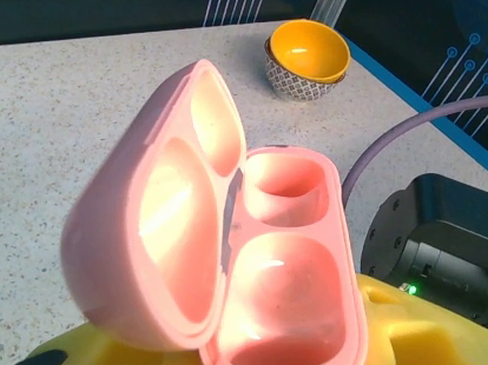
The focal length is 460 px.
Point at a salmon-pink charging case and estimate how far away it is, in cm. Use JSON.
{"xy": [204, 244], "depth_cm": 6.6}
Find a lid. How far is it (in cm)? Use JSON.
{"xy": [146, 229], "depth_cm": 5.5}
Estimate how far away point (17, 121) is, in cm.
46.0
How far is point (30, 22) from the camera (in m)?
0.550
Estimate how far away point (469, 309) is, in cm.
22.3
